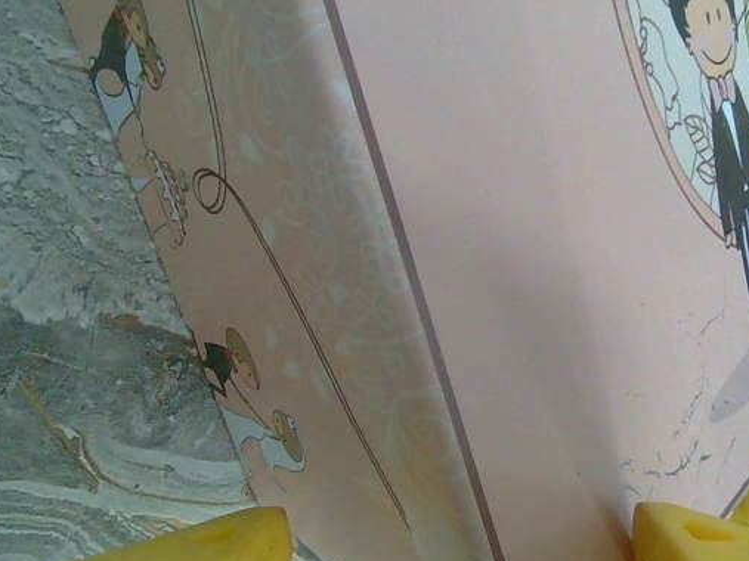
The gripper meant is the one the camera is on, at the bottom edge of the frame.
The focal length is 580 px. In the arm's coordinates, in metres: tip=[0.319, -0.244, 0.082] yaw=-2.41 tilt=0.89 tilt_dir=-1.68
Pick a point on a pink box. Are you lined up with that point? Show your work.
Pink box: at (557, 288)
Going straight down, the gripper lands at: (455, 537)
Gap right in the picture ~ 0.004 m
Gap up in the picture ~ 0.039 m
Picture right, in the arm's axes = (cos(yaw), sin(yaw)) = (cos(-2.41), sin(-2.41)) = (-0.744, -0.668)
Picture up, in the arm's axes = (-sin(yaw), cos(yaw)) = (0.668, -0.744)
Move = gap right * picture right + gap up * picture up = 0.004 * (-0.744, -0.668) + 0.039 * (0.668, -0.744) = (0.023, -0.032) m
Goal = tip + move = (0.319, -0.244) + (0.023, -0.032) = (0.342, -0.276) m
Length of the move = sqrt(0.023**2 + (-0.032)**2) = 0.039 m
Lined up (within 0.02 m)? 0.039 >= 0.02, so no
